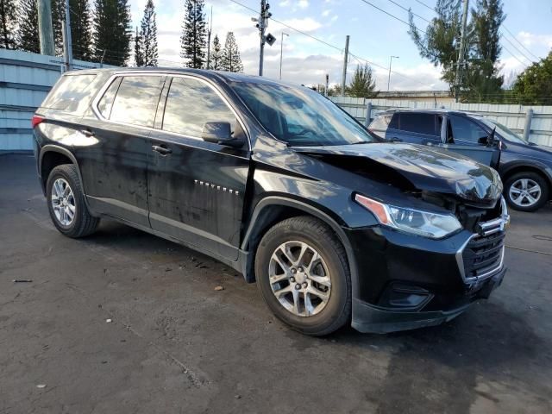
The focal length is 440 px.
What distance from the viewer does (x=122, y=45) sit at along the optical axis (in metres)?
48.6

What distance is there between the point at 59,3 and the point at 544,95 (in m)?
44.3

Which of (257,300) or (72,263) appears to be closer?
(257,300)

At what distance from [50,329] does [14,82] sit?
38.2 feet

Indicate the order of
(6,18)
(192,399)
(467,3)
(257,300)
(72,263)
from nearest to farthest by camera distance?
1. (192,399)
2. (257,300)
3. (72,263)
4. (467,3)
5. (6,18)

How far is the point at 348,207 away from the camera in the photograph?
2.74m

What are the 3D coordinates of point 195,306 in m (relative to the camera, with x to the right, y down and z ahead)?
(-0.65, 0.80, 3.49)

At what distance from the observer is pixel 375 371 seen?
108 inches

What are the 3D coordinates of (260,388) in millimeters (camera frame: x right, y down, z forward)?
(-92, 1045, 2510)

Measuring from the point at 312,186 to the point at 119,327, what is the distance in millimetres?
1694

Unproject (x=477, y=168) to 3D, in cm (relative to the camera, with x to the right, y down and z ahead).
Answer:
(155, -30, 336)

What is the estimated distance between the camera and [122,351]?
281 cm

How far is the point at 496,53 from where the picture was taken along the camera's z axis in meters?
38.7

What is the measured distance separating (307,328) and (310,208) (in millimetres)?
849

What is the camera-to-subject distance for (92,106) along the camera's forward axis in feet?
15.0

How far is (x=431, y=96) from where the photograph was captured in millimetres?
52062

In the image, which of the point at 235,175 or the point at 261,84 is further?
the point at 261,84

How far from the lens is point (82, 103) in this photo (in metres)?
4.70

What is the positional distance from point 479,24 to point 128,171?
4118cm

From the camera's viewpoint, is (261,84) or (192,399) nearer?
(192,399)

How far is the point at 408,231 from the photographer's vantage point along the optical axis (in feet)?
8.71

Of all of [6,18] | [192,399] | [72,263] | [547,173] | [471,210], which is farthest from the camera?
[6,18]

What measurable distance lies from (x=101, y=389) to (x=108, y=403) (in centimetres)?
14
